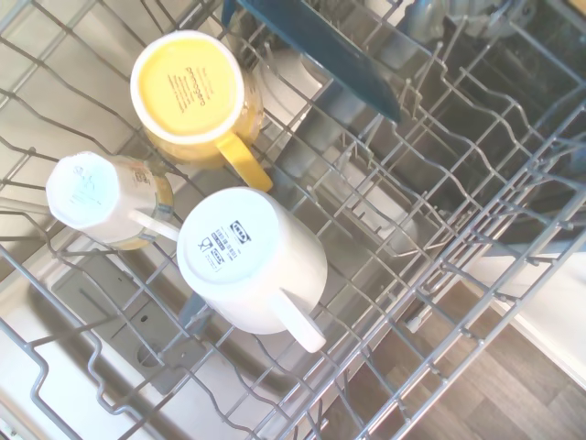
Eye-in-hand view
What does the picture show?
Three upside-down mugs and some other dishes sit in a wire dishwasher rack above a wood-look floor.
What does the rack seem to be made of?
Metal wire, possibly coated
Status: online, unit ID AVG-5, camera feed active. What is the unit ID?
The unit ID is AVG-5.
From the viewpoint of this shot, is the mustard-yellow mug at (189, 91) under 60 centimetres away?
Yes
